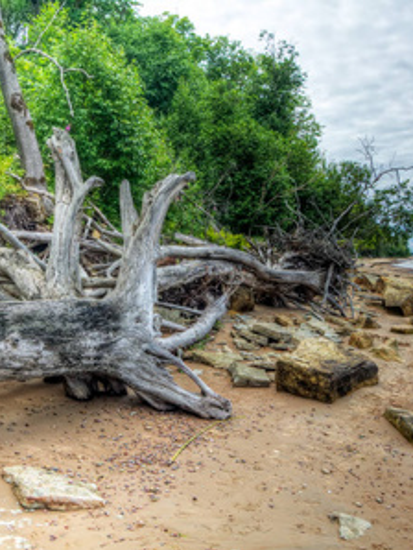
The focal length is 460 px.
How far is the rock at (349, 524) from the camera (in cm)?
287.3
